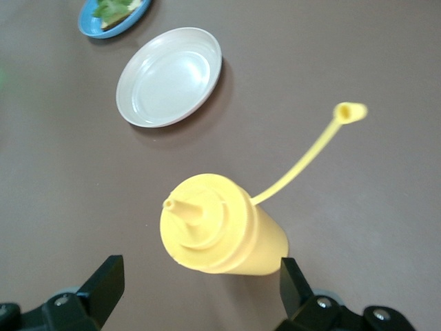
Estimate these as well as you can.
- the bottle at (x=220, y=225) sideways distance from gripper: right by 1.0 cm
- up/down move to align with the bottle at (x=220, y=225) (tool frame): up by 2.7 cm
